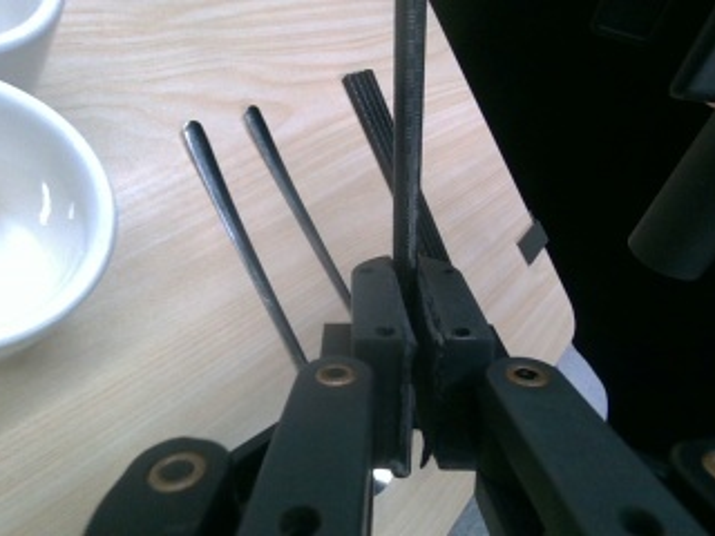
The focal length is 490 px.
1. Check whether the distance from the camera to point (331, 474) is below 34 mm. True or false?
False.
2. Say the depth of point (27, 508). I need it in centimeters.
14.8 cm.
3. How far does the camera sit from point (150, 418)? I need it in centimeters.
17.7 cm.
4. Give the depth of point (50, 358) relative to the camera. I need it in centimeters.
16.1 cm.
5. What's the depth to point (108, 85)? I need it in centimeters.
19.7 cm.
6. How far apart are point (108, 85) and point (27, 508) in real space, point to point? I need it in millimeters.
157 mm.
